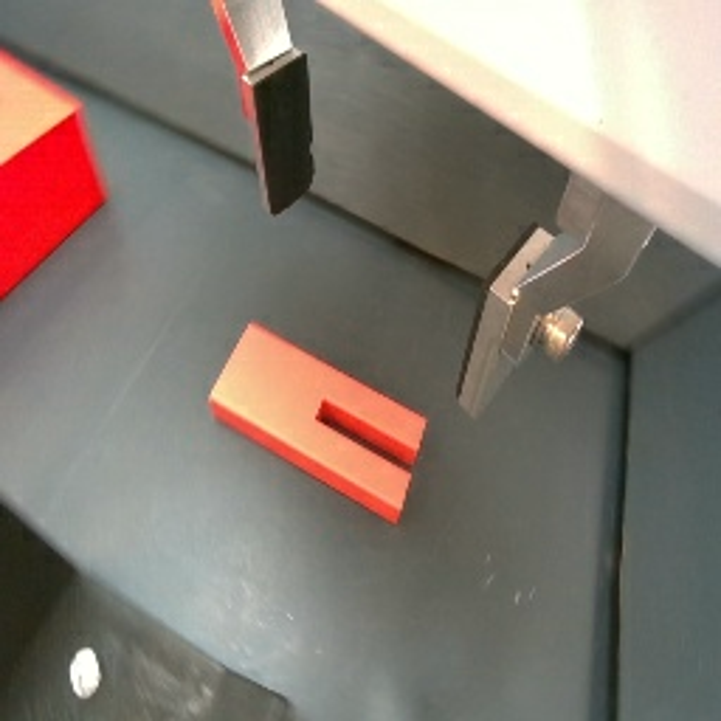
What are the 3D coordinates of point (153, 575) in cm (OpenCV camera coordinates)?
(-8.6, 7.0, 19.0)

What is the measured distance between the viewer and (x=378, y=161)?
0.28 metres

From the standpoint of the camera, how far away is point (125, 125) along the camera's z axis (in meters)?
0.32

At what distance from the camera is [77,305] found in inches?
9.74

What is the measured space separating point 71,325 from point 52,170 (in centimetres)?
6.7

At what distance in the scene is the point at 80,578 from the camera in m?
0.18

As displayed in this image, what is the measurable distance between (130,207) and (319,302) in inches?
5.34

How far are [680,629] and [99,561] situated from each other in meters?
0.24

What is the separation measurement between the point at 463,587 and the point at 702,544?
10.2 centimetres

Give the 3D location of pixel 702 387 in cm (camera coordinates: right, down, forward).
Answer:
(17.8, 1.0, 22.1)

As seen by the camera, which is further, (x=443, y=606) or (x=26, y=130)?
(x=26, y=130)

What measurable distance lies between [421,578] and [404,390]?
0.08 m

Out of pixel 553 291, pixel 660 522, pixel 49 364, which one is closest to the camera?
pixel 553 291

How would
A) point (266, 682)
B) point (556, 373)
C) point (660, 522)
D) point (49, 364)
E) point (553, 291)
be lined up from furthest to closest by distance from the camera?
point (556, 373) > point (49, 364) > point (660, 522) > point (266, 682) > point (553, 291)

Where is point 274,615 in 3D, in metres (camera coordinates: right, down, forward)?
(-0.033, 0.082, 0.188)

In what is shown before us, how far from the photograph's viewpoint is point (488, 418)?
0.24 m

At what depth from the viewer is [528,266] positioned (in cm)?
10.9

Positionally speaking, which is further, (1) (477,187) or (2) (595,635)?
(1) (477,187)

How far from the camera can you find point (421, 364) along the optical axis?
0.25 meters

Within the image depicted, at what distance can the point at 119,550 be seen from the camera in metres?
0.19

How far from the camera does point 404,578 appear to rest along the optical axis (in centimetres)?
19.9

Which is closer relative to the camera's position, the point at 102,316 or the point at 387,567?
the point at 387,567

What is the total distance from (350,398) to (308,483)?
3.7 centimetres
